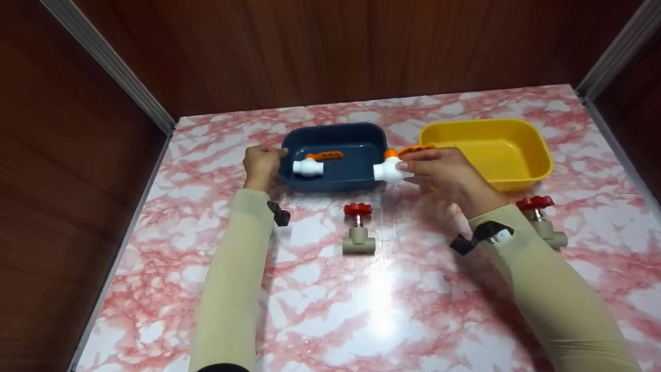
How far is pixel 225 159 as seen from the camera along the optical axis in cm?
73.7

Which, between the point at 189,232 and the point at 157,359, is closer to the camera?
the point at 157,359

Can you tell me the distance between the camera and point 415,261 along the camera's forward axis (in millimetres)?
530

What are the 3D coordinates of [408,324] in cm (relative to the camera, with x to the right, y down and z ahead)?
(14.7, 23.9, 47.8)

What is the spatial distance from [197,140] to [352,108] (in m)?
0.46

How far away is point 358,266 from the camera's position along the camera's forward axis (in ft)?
1.77

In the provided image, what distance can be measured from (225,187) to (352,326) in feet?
1.45

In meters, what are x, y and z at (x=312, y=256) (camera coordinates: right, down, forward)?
(-0.026, 0.141, 0.565)

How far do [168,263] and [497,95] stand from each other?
0.91m

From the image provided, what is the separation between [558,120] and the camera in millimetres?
652

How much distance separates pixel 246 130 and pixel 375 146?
0.37m

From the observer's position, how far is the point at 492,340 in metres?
0.45

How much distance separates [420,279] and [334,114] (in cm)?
48.0

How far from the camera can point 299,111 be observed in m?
0.79

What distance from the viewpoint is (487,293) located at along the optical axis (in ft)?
1.59

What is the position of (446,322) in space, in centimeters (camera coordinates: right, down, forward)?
(21.1, 23.2, 47.2)

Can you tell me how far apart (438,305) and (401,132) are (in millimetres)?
413

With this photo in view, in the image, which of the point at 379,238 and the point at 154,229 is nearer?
the point at 379,238

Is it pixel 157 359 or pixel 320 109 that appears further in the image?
pixel 320 109

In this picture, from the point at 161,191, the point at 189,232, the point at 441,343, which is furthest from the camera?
the point at 161,191

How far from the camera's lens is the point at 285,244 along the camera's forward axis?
0.59 m

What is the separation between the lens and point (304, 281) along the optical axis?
1.775 ft

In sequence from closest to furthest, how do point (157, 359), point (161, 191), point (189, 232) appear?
point (157, 359) < point (189, 232) < point (161, 191)
